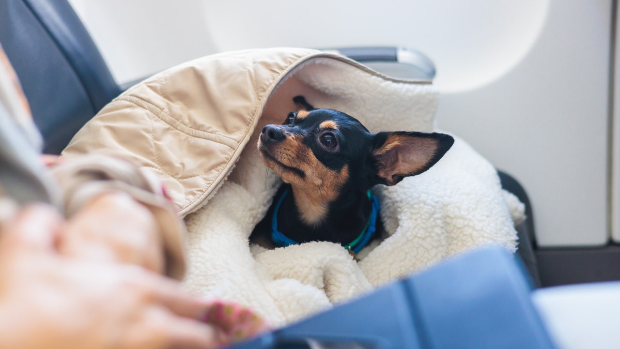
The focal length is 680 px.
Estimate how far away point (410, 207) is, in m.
0.617
